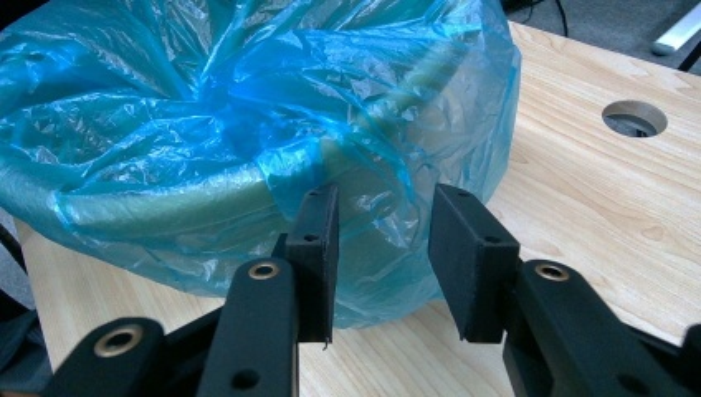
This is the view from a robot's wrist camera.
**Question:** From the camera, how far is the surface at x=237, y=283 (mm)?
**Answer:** Around 65 mm.

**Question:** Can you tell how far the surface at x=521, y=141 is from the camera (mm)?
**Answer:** Around 338 mm.

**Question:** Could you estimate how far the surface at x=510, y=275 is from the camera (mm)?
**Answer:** Around 75 mm.

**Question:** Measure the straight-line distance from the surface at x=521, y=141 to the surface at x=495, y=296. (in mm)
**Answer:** Around 303 mm.

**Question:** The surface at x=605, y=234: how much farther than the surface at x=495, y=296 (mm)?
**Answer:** Around 196 mm.

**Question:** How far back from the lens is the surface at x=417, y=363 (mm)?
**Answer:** Around 244 mm.

